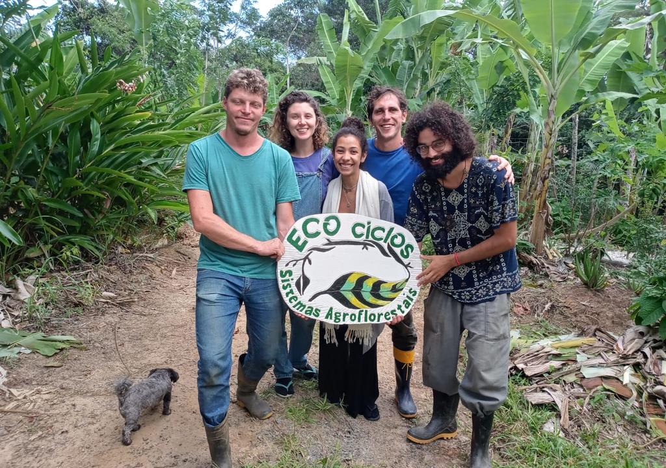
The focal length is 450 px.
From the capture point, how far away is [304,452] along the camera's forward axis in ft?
7.23

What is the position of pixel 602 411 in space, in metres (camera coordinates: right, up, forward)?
(1.54, -1.01, 2.54)

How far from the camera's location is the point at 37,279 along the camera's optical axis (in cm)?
355

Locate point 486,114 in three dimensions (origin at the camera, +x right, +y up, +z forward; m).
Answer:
(1.85, 1.44, 5.38)

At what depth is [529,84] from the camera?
187 inches

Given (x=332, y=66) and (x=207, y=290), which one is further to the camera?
(x=332, y=66)

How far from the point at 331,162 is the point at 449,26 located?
439 cm

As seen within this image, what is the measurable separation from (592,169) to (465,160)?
15.2 ft

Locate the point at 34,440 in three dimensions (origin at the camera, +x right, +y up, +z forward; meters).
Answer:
(-1.49, -1.03, 2.22)

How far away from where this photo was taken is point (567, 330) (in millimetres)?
3773

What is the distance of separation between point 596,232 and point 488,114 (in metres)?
1.85

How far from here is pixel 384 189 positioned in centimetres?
229

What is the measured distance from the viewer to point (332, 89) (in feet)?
21.8

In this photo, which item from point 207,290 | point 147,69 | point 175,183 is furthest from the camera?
point 175,183

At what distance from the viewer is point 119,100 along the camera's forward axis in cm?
390

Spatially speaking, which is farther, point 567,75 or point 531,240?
point 531,240

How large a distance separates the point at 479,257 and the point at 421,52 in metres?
5.45

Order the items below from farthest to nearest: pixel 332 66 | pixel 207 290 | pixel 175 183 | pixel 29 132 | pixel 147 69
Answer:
pixel 332 66, pixel 175 183, pixel 147 69, pixel 29 132, pixel 207 290

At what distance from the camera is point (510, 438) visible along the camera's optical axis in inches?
94.5

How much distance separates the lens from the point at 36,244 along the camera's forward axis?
145 inches

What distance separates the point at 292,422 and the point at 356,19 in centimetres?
648

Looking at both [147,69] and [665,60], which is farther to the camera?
[665,60]

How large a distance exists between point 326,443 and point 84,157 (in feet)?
9.88
